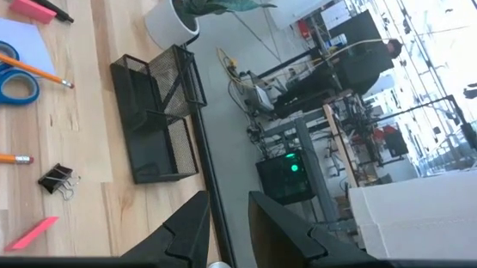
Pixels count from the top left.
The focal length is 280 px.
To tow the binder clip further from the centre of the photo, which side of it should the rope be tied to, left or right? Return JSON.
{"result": "left"}
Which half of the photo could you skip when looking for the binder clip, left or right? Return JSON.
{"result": "right"}
